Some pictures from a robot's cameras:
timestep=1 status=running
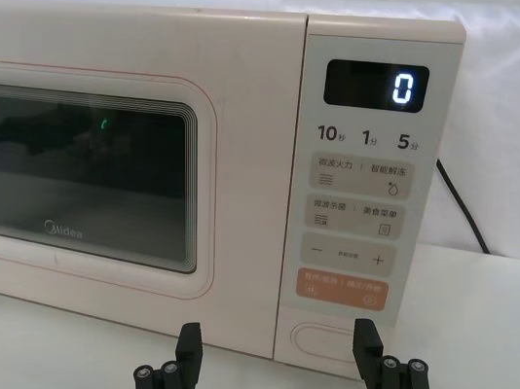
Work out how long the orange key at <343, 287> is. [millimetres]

59 mm

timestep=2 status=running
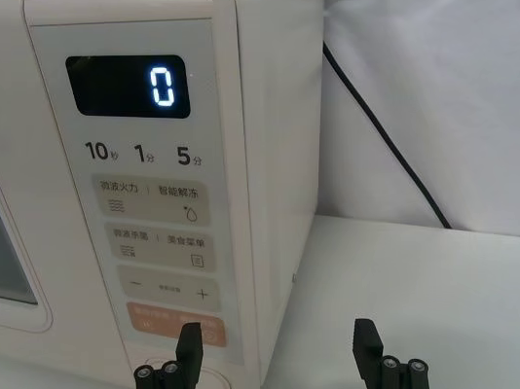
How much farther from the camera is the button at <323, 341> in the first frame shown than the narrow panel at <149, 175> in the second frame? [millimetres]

105 mm

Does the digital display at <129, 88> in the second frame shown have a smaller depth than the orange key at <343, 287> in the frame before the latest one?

yes

